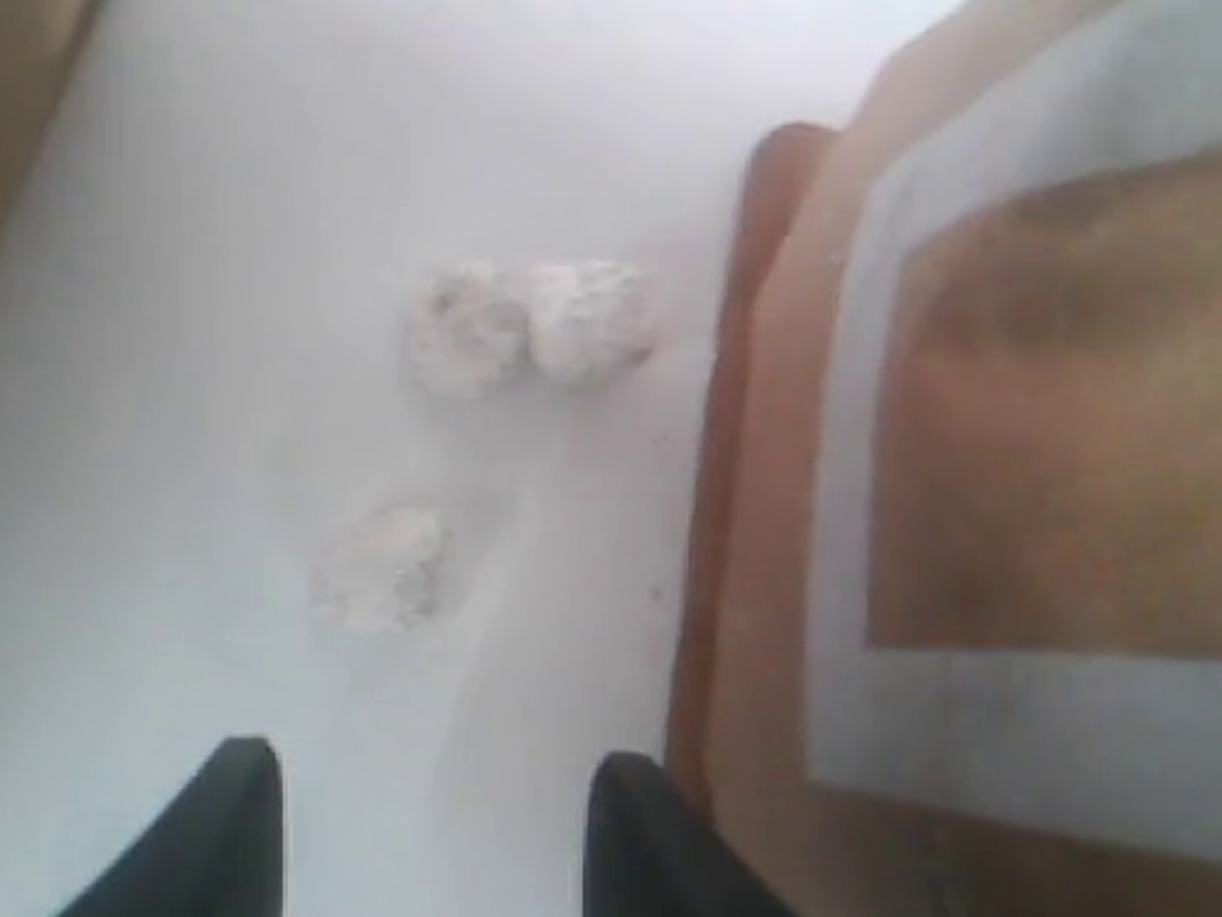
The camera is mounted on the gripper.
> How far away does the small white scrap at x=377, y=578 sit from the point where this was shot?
approximately 16.4 centimetres
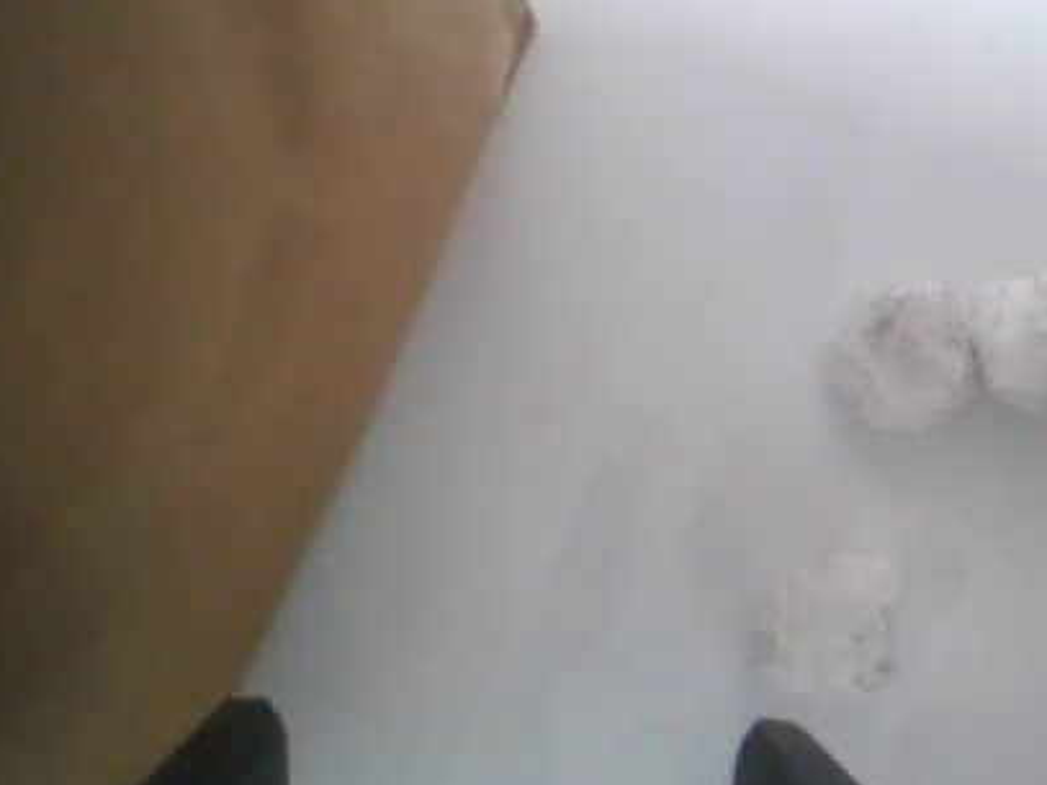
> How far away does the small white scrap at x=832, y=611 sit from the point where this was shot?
approximately 15.4 centimetres
